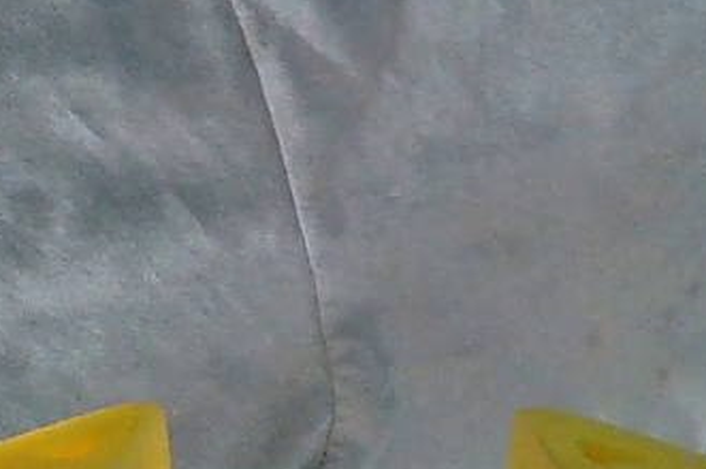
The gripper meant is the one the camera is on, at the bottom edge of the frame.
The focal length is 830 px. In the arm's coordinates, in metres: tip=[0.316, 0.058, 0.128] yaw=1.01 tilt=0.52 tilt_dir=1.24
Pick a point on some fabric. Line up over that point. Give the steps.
Fabric: at (342, 47)
Spot straight below the gripper: (93, 135)
Offset right in the image ≈ 0.064 m
Offset up in the image ≈ 0.013 m
Image right, in the arm's axes = (cos(yaw), sin(yaw)) = (cos(1.01), sin(1.01)) = (0.532, 0.847)
Image up, in the arm's axes = (-sin(yaw), cos(yaw)) = (-0.847, 0.532)
Move = offset right × image right + offset up × image up = 0.064 × (0.532, 0.847) + 0.013 × (-0.847, 0.532) = (0.023, 0.061) m
Target = tip + move = (0.316, 0.058) + (0.023, 0.061) = (0.339, 0.119) m
Distance to move = √(0.023² + 0.061²) = 0.065 m
Lined up already (within 0.02 m)? 0.065 ≥ 0.02, so no
